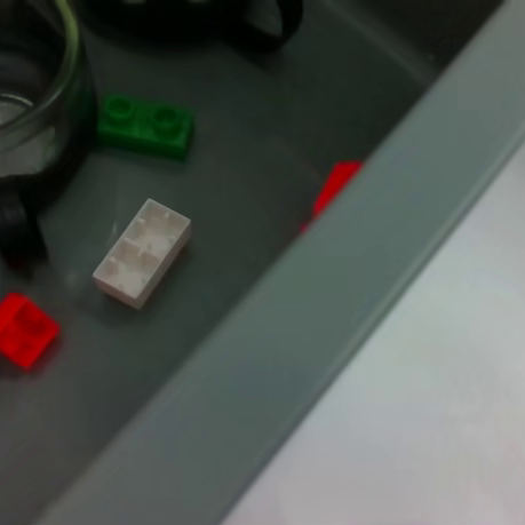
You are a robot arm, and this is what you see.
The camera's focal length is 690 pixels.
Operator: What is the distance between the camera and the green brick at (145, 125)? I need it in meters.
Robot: Roughly 0.241 m from the viewpoint.
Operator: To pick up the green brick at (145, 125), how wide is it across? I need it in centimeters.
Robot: It's about 1.8 cm across.
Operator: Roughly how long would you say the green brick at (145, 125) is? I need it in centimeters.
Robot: I'd say 3.2 cm.
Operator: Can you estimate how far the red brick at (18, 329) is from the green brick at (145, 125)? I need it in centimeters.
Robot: Around 8.3 cm, point to point.
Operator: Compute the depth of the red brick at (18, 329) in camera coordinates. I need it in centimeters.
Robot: The camera is 20.4 cm from the red brick at (18, 329).
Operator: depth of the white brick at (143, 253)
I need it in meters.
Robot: The camera is 0.218 m from the white brick at (143, 253).
